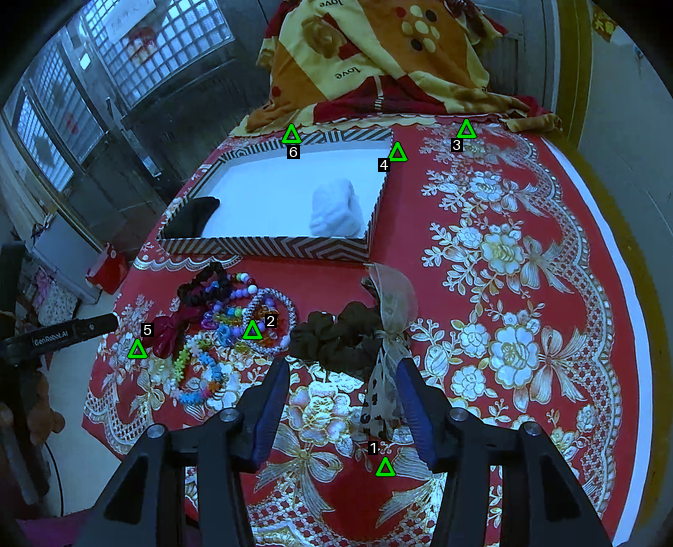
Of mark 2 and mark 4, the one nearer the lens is mark 2.
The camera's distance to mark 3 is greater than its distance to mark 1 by 198mm.
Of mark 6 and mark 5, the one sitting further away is mark 6.
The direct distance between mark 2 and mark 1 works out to 167mm.
